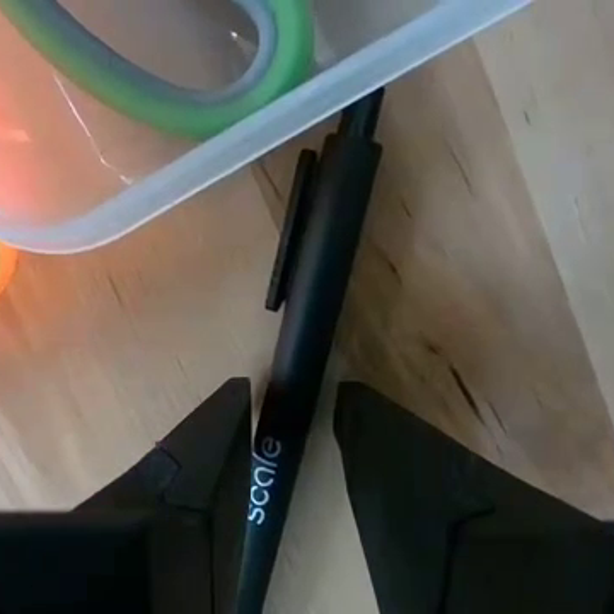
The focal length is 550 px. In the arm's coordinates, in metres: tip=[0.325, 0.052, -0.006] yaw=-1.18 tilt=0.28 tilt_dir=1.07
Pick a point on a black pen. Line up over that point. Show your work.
Black pen: pixel (301, 324)
Spot straight below the gripper: (305, 408)
Error right in the picture ≈ 0.000 m
Error up in the picture ≈ 0.018 m
Picture right, in the arm's axes = (cos(yaw), sin(yaw)) = (cos(-1.18), sin(-1.18)) = (0.381, -0.925)
Picture up, in the arm's axes = (-sin(yaw), cos(yaw)) = (0.925, 0.381)
Move = error right × picture right + error up × picture up = 0.000 × (0.381, -0.925) + 0.018 × (0.925, 0.381) = (0.017, 0.007) m
Target = tip + move = (0.325, 0.052) + (0.017, 0.007) = (0.342, 0.059) m
Distance to move = √(0.017² + 0.007²) = 0.018 m
Already lined up (within 0.02 m)? 0.018 < 0.02, so yes
